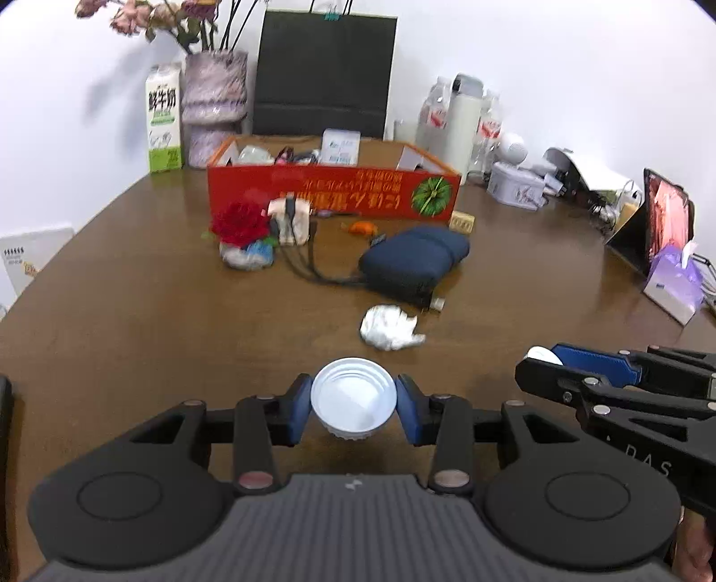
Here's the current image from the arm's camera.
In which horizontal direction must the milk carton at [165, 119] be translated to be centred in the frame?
right
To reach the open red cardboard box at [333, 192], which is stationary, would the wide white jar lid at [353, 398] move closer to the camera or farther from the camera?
farther
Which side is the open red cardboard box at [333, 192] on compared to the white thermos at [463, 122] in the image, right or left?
left
